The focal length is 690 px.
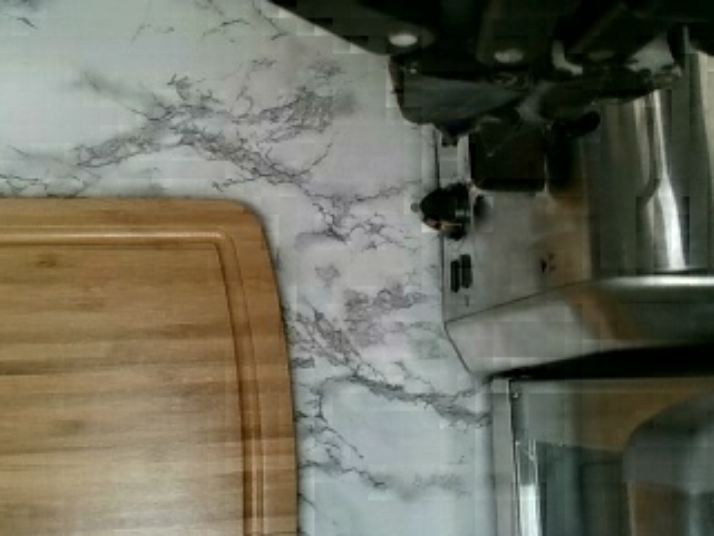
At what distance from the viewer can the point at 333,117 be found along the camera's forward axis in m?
0.40

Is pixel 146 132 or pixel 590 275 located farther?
pixel 146 132

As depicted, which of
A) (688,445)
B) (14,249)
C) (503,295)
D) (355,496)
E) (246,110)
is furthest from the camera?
(246,110)

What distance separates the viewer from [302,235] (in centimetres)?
38.3

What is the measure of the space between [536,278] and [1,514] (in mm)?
263

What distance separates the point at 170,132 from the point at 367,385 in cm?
17.7

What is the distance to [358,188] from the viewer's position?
39.3 cm

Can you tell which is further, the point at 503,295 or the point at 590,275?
the point at 503,295

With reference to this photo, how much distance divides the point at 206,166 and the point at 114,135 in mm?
52

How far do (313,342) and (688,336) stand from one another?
20.0 cm

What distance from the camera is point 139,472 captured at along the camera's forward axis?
332mm

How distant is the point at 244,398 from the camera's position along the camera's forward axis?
347mm

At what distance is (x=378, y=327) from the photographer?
15.01 inches

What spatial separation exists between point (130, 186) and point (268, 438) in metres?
0.15

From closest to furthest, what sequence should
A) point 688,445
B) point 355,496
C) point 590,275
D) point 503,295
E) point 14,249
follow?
point 688,445 < point 590,275 < point 503,295 < point 14,249 < point 355,496

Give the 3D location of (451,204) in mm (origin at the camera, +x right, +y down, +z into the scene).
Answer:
(46, -31, 331)

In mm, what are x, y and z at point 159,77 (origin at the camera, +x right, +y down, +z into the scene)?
(-111, -107, 386)

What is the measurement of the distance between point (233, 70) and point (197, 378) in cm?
17.6

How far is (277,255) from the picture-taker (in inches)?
14.93

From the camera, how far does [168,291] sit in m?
0.35

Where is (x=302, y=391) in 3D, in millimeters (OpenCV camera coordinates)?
(-29, 66, 369)

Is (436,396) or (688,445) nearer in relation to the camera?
(688,445)

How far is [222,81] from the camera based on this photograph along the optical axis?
1.284ft
